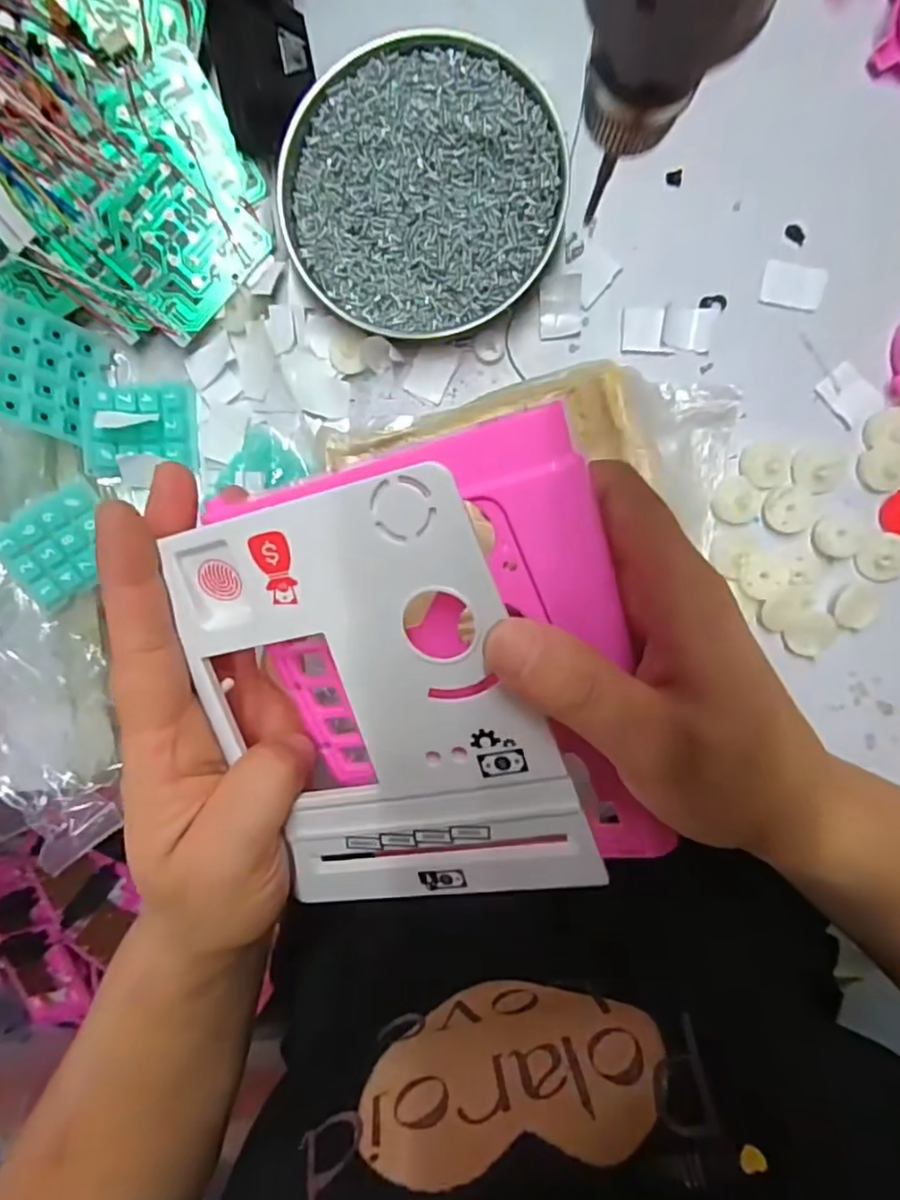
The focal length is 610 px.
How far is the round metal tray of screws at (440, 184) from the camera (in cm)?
29.8
